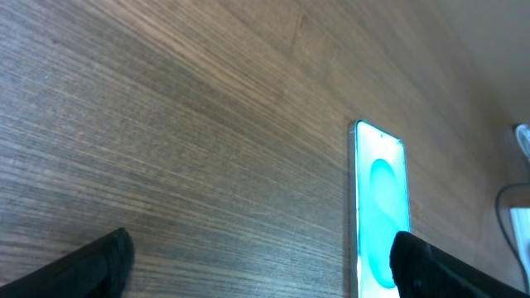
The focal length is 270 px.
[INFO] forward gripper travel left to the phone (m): 0.11
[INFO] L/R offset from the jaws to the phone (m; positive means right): +0.09
